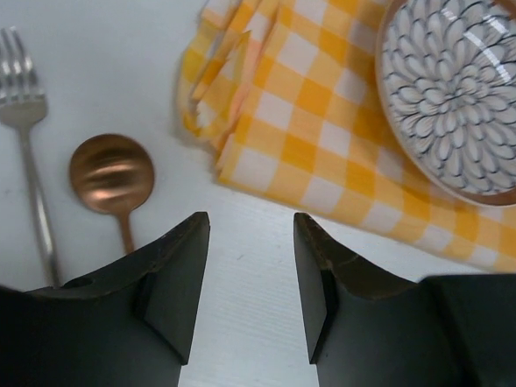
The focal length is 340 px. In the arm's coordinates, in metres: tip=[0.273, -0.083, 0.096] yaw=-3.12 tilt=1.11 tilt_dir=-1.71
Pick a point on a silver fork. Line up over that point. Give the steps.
Silver fork: at (18, 94)
Going straight down, the gripper lands at: (220, 231)
Gap right in the picture ≈ -0.128 m
Gap up in the picture ≈ 0.082 m
Picture right, in the arm's axes = (cos(yaw), sin(yaw)) = (cos(-3.12), sin(-3.12)) = (-1.000, -0.022)
Picture up, in the arm's axes = (-sin(yaw), cos(yaw)) = (0.022, -1.000)
Move = gap right * picture right + gap up * picture up = -0.128 * (-1.000, -0.022) + 0.082 * (0.022, -1.000) = (0.130, -0.079) m
Goal = tip + move = (0.273, -0.083) + (0.130, -0.079) = (0.403, -0.162) m
Length of the move = sqrt(0.130^2 + (-0.079)^2) = 0.152 m
Lined up to begin with (within 0.02 m)? 0.152 >= 0.02, so no
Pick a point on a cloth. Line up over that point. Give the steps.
Cloth: at (278, 84)
Going straight down, the gripper lands at: (220, 231)
Gap right in the picture ≈ 0.037 m
Gap up in the picture ≈ 0.107 m
Picture right, in the arm's axes = (cos(yaw), sin(yaw)) = (cos(-3.12), sin(-3.12)) = (-1.000, -0.022)
Picture up, in the arm's axes = (-sin(yaw), cos(yaw)) = (0.022, -1.000)
Move = gap right * picture right + gap up * picture up = 0.037 * (-1.000, -0.022) + 0.107 * (0.022, -1.000) = (-0.035, -0.108) m
Goal = tip + move = (0.273, -0.083) + (-0.035, -0.108) = (0.238, -0.191) m
Length of the move = sqrt((-0.035)^2 + (-0.108)^2) = 0.114 m
Lined up to begin with (within 0.02 m)? 0.114 >= 0.02, so no
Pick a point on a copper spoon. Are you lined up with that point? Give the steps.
Copper spoon: at (110, 170)
Going straight down, the gripper lands at: (220, 231)
Gap right in the picture ≈ -0.070 m
Gap up in the picture ≈ 0.033 m
Picture right, in the arm's axes = (cos(yaw), sin(yaw)) = (cos(-3.12), sin(-3.12)) = (-1.000, -0.022)
Picture up, in the arm's axes = (-sin(yaw), cos(yaw)) = (0.022, -1.000)
Move = gap right * picture right + gap up * picture up = -0.070 * (-1.000, -0.022) + 0.033 * (0.022, -1.000) = (0.071, -0.031) m
Goal = tip + move = (0.273, -0.083) + (0.071, -0.031) = (0.344, -0.114) m
Length of the move = sqrt(0.071^2 + (-0.031)^2) = 0.077 m
Lined up (within 0.02 m)? 0.077 >= 0.02, so no
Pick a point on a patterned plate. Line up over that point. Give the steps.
Patterned plate: at (462, 50)
Going straight down, the gripper lands at: (220, 231)
Gap right in the picture ≈ 0.221 m
Gap up in the picture ≈ 0.169 m
Picture right, in the arm's axes = (cos(yaw), sin(yaw)) = (cos(-3.12), sin(-3.12)) = (-1.000, -0.022)
Picture up, in the arm's axes = (-sin(yaw), cos(yaw)) = (0.022, -1.000)
Move = gap right * picture right + gap up * picture up = 0.221 * (-1.000, -0.022) + 0.169 * (0.022, -1.000) = (-0.217, -0.174) m
Goal = tip + move = (0.273, -0.083) + (-0.217, -0.174) = (0.056, -0.257) m
Length of the move = sqrt((-0.217)^2 + (-0.174)^2) = 0.278 m
Lined up to begin with (within 0.02 m)? 0.278 >= 0.02, so no
